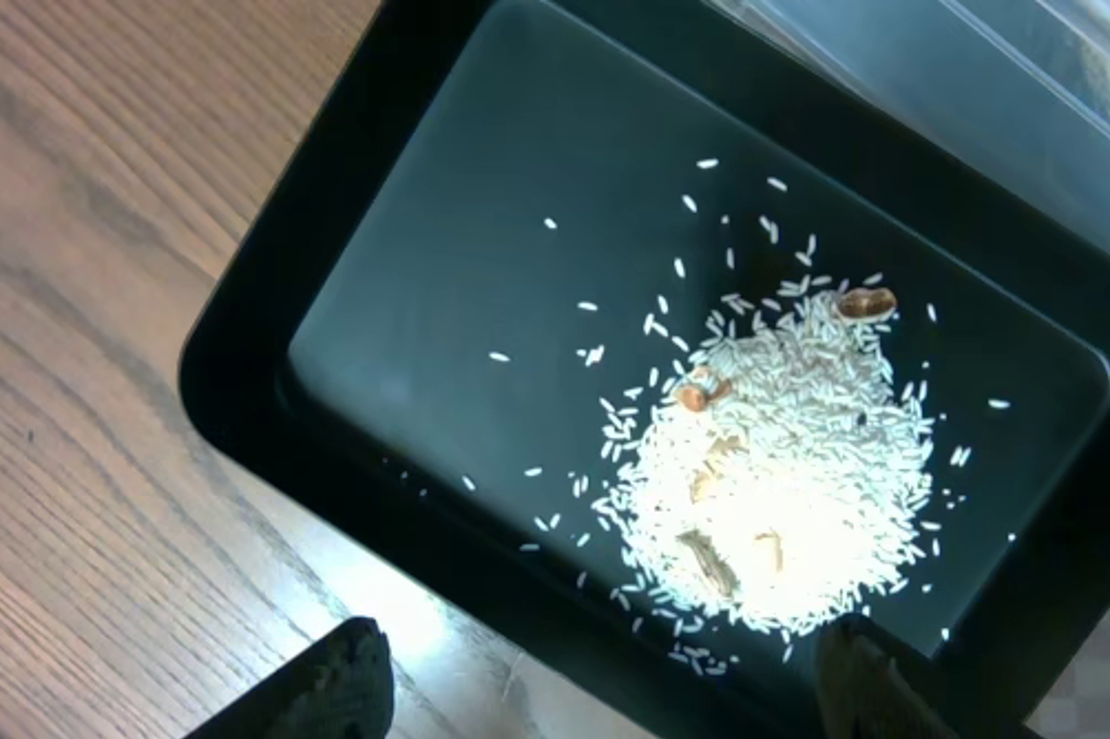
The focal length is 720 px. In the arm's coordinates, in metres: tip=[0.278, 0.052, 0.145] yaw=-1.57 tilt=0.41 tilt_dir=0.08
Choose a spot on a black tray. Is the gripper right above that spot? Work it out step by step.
Black tray: at (403, 273)
Spot straight below the gripper: (609, 476)
Gap right in the picture: about -0.073 m
Gap up in the picture: about 0.069 m
Picture right, in the arm's axes = (cos(yaw), sin(yaw)) = (cos(-1.57), sin(-1.57)) = (0.001, -1.000)
Picture up, in the arm's axes = (-sin(yaw), cos(yaw)) = (1.000, 0.001)
Move = gap right * picture right + gap up * picture up = -0.073 * (0.001, -1.000) + 0.069 * (1.000, 0.001) = (0.069, 0.073) m
New position = tip + move = (0.278, 0.052) + (0.069, 0.073) = (0.347, 0.125) m
Distance to move = sqrt(0.069^2 + 0.073^2) = 0.100 m
Lined up (within 0.02 m)? 0.100 >= 0.02, so no
